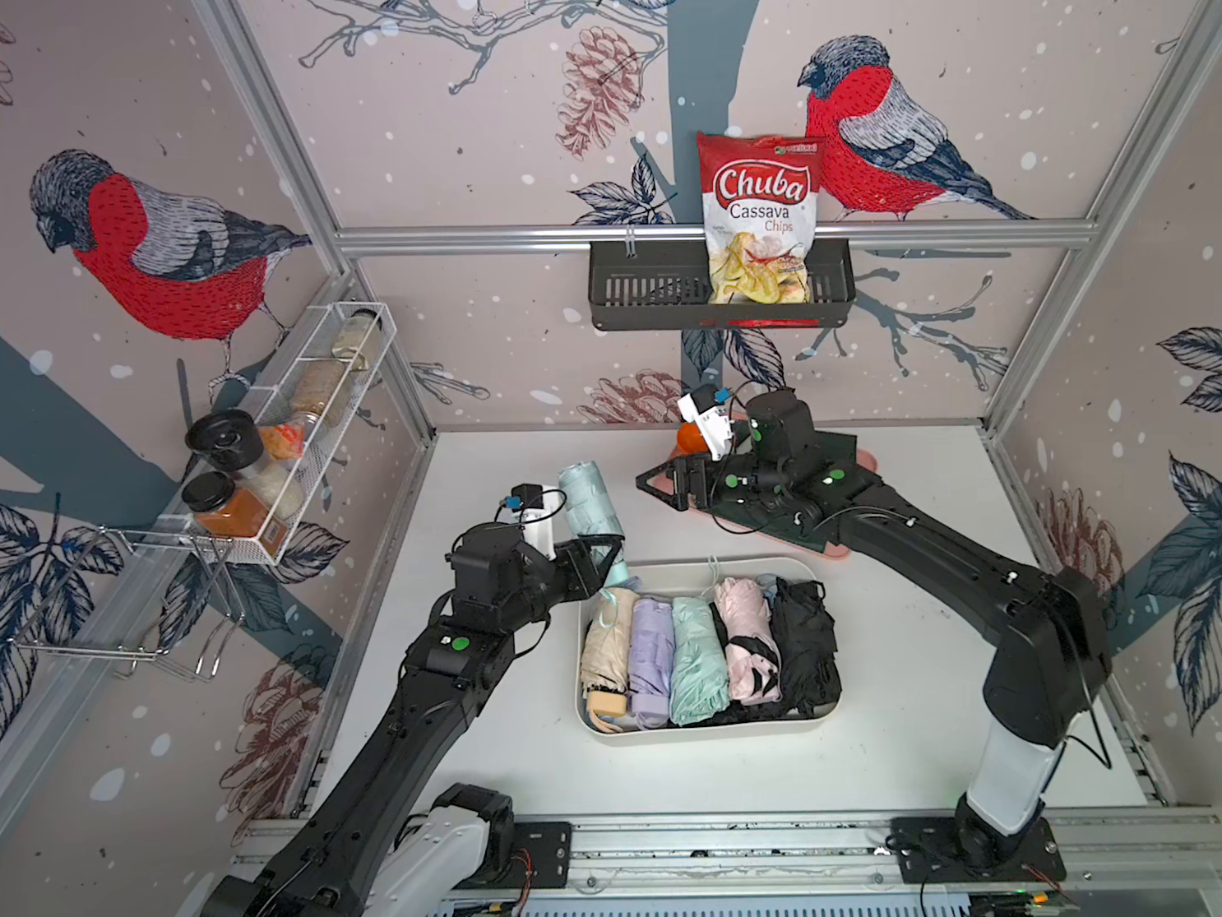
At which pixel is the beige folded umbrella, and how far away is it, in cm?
(610, 630), 83.9 cm
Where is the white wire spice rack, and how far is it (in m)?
(304, 410), 0.767 m
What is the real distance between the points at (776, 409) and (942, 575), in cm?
23.3
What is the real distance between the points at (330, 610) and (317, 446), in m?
0.37
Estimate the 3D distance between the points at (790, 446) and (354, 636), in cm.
81.3
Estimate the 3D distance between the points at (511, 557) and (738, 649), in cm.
35.6
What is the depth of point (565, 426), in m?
1.27
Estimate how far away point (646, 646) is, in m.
0.83
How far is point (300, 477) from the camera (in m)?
0.70
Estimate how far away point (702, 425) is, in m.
0.72
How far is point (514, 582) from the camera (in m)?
0.61
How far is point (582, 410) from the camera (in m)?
1.26
